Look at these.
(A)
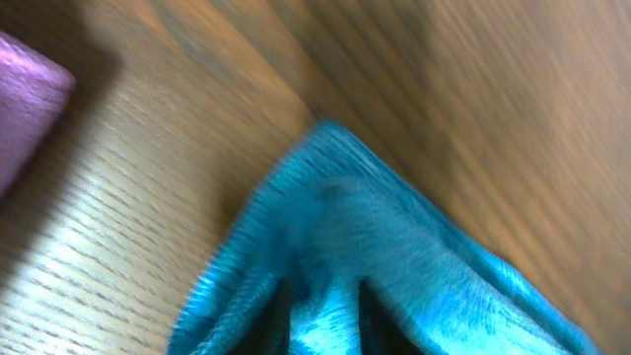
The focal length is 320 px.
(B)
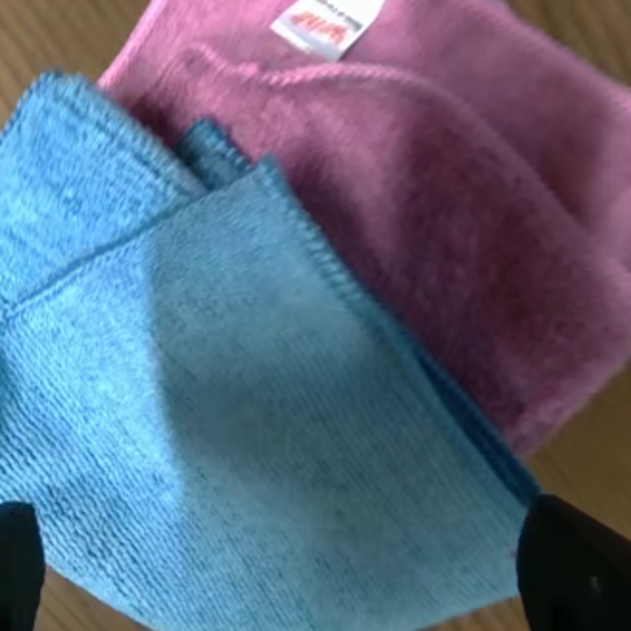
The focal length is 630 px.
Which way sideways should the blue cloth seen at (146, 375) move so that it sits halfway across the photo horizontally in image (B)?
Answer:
right
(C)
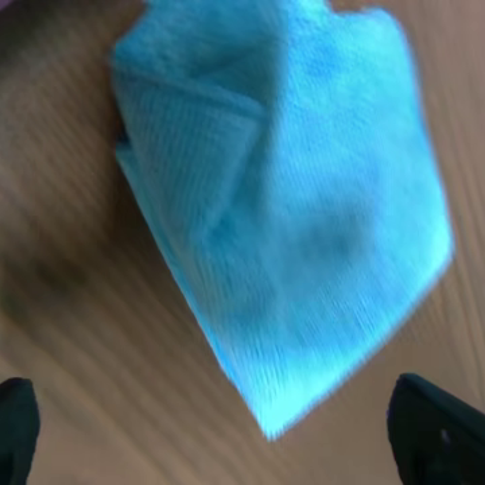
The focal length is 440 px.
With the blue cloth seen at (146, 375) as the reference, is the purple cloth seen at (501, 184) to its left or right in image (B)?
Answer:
right
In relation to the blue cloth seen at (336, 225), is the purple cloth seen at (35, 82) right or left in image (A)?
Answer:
left
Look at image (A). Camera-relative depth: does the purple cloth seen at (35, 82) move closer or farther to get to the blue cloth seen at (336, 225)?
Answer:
farther
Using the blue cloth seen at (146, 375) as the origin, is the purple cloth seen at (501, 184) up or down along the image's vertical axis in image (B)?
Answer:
up
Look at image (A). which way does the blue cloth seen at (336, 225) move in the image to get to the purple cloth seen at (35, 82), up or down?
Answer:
up
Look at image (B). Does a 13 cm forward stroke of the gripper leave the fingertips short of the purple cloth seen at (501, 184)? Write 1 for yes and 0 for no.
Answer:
0
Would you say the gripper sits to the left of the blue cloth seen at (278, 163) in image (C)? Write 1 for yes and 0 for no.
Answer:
1
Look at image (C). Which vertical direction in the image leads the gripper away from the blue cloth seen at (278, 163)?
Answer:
down
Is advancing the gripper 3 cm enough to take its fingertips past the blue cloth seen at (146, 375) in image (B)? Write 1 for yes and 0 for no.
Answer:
0
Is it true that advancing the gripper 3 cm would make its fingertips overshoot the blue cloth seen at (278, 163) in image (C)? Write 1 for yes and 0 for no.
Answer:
0
